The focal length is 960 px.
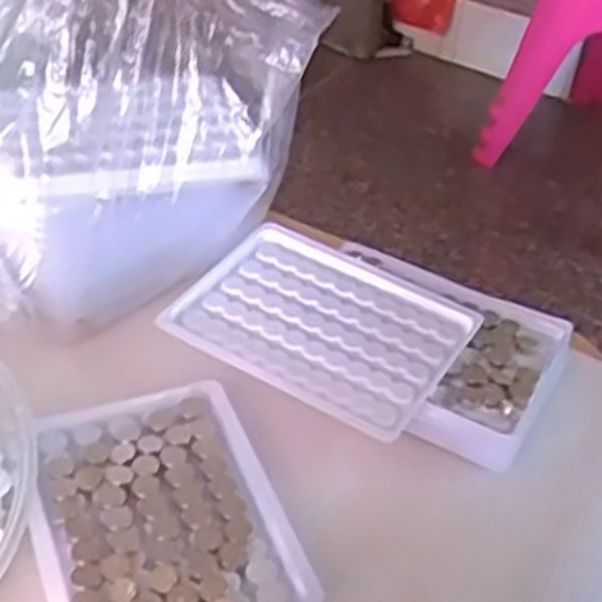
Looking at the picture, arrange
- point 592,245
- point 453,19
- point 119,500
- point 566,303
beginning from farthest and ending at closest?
point 453,19, point 592,245, point 566,303, point 119,500

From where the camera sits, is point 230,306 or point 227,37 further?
point 230,306

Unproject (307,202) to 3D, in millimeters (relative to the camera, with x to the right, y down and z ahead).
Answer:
(14, -197, 1945)

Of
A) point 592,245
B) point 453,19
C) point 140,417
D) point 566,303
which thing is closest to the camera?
point 140,417

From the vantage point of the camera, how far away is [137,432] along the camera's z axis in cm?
42.2

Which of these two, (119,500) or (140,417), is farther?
(140,417)

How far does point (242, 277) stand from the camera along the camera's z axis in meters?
0.485

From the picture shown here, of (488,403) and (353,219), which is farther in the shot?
(353,219)

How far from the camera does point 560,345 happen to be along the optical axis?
482 mm

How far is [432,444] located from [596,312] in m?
1.348

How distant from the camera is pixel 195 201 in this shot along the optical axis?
472 mm

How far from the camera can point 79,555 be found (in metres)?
0.370

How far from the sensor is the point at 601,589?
1.309 ft

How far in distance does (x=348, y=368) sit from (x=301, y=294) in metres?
0.054

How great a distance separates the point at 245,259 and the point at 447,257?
53.81 inches

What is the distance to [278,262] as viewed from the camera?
495 millimetres

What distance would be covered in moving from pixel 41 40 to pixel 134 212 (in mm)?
93

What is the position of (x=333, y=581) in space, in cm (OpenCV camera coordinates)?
(1.3, 11.3, 38.5)

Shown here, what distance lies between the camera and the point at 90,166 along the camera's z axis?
0.447 m

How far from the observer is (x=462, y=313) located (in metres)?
0.471

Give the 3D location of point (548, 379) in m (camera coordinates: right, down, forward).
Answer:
(0.120, 0.038, 0.465)

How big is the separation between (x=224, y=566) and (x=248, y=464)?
54mm

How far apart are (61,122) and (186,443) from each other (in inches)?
5.71
